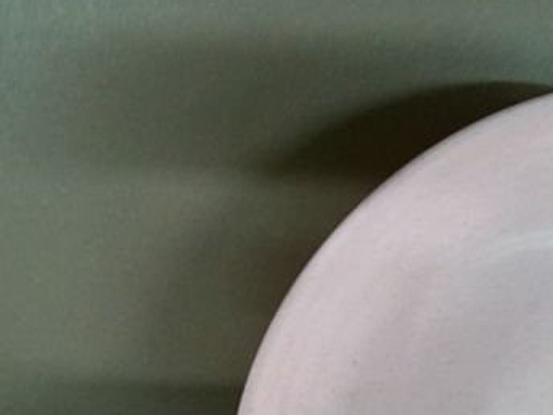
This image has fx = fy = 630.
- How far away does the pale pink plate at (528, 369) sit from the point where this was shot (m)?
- 0.175 metres
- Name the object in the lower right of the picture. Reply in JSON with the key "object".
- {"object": "plate"}
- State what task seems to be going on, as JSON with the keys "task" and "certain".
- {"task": "unclear; possibly approaching or handling a plate", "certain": false}
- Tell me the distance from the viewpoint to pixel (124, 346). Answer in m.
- 0.172 metres
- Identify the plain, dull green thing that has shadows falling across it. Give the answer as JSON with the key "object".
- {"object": "flat surface, possibly a tabletop"}
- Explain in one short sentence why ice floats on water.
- Ice floats because it is less dense than liquid water.
